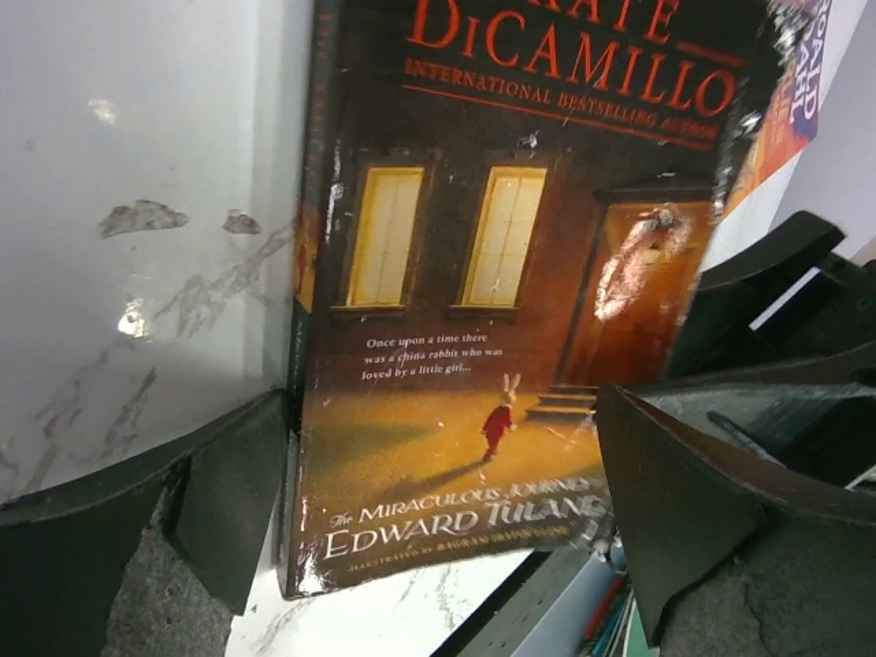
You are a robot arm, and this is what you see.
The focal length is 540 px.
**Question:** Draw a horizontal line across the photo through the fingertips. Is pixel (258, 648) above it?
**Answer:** no

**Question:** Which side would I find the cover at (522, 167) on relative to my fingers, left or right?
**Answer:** right

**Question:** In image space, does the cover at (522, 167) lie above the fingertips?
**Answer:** yes

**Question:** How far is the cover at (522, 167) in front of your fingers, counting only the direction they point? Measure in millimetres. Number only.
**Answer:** 39

